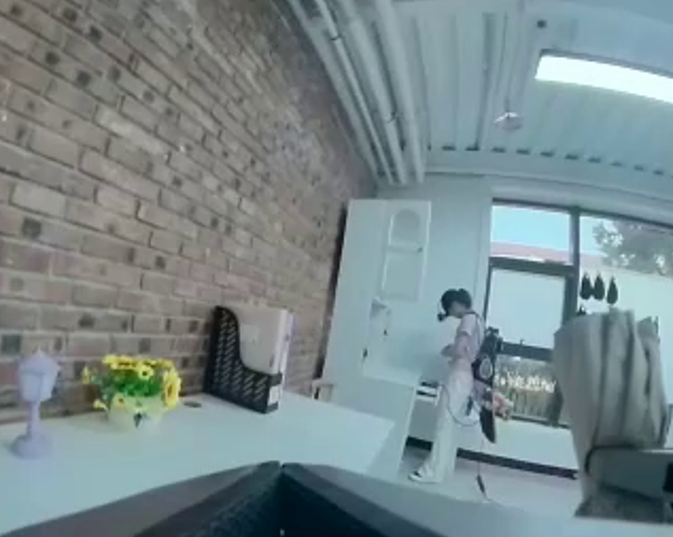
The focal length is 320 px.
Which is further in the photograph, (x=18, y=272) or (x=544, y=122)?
(x=544, y=122)

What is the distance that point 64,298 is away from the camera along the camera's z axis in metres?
0.547

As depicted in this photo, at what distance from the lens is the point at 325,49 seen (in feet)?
5.825

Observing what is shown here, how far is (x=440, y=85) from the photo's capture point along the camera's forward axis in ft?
7.965

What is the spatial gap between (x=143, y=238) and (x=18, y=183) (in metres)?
0.353

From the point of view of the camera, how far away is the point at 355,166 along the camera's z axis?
2.645 m

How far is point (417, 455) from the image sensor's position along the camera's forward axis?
2.685 meters

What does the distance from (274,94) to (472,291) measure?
258.7cm

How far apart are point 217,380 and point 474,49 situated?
2.564 m

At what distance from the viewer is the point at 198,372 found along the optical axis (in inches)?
39.30

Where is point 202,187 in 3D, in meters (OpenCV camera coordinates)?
(-0.427, -0.271, 0.971)

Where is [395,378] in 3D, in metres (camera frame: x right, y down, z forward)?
(0.428, 0.761, 2.159)

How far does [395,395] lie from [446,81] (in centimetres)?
237.0

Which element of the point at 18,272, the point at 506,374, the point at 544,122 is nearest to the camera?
the point at 18,272

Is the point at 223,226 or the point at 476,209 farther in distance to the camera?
the point at 476,209

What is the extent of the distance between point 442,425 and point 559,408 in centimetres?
157.9

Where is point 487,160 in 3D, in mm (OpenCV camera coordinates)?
(1583, -1132, 3228)

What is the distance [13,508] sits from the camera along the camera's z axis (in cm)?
22.2

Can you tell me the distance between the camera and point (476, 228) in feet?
10.594

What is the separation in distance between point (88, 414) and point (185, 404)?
0.310 metres

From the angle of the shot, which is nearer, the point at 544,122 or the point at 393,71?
the point at 393,71

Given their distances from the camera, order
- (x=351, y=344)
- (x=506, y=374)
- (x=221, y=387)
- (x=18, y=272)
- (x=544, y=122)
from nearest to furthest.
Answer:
(x=18, y=272)
(x=221, y=387)
(x=351, y=344)
(x=544, y=122)
(x=506, y=374)

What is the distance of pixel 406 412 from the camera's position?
6.350 feet
